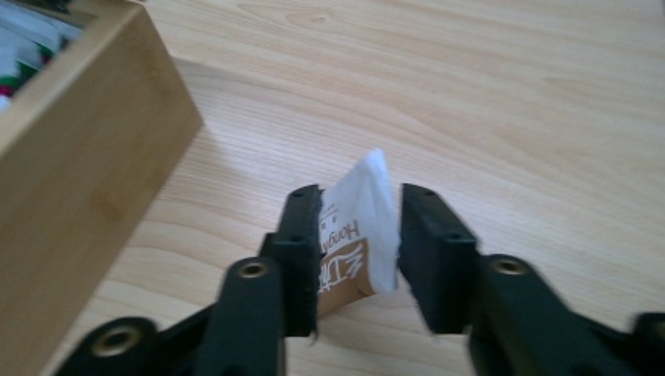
quick q: the spot at <501, 215> under 0.1 metres from the cam?
A: Yes
B: No
Answer:
B
How far does the spot at <303, 169> sit from the spot at <640, 55>?
A: 0.239 metres
B: 0.735 metres
C: 0.419 metres
Answer:
A
the depth at the spot at <303, 169>?
A: 0.401 metres
B: 0.867 metres
C: 0.185 metres
Answer:
C
Compute the depth of the spot at <240, 166> in camera coordinates.
A: 0.186 metres
B: 0.095 metres
Answer:
A
Camera-to-spot at <170, 224> range?
A: 0.324 metres
B: 0.170 metres
Answer:
B
Estimate the distance from the camera to the spot at <259, 159>.
A: 0.059 metres
B: 0.188 metres
C: 0.105 metres
Answer:
B
Estimate the distance from the camera to the spot at <640, 55>.
A: 0.402 metres
B: 0.227 metres
Answer:
B
What's the distance between the spot at <403, 332> and the spot at <259, 159>?
A: 0.241 metres
B: 0.025 metres
C: 0.054 metres
D: 0.114 metres
Answer:
D
